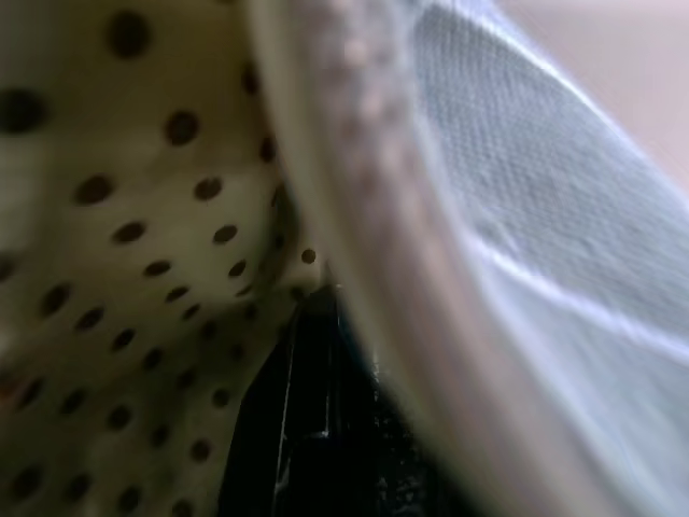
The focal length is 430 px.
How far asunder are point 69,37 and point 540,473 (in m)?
0.097

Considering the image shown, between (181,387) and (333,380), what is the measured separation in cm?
3.8

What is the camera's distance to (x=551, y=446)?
0.078m

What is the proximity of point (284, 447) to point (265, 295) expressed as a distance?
42 mm

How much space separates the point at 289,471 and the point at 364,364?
0.020 meters

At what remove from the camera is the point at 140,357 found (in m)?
0.082

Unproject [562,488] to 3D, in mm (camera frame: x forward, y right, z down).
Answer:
(71, 38, 39)

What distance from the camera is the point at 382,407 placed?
0.062 m

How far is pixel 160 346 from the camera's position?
0.083m

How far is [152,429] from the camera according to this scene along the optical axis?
3.13 inches

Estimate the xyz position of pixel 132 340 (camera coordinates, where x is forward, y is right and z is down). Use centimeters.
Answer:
(7.9, -3.9, 1.6)

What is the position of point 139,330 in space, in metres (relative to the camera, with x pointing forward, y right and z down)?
(0.079, -0.037, 0.013)

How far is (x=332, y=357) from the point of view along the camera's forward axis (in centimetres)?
6.5

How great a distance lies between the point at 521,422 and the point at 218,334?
0.197ft

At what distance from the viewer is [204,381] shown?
85 mm

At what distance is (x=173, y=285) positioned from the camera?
0.078 meters

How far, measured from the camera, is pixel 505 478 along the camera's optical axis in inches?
2.58
